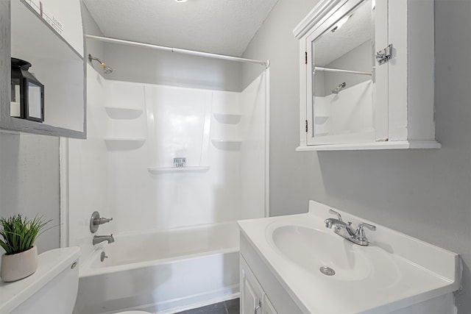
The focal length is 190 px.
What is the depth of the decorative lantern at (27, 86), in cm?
76.6
